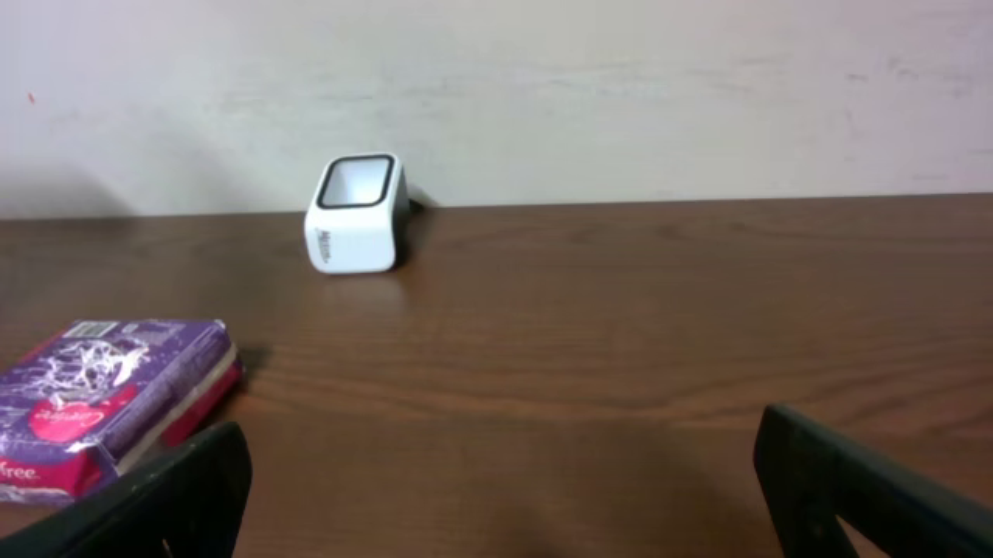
need to line the fingers up with the barcode label, which way, left or right?

left

Tell me the along-axis distance from the gripper's tips to the barcode label. In inches, please.

9.1 inches

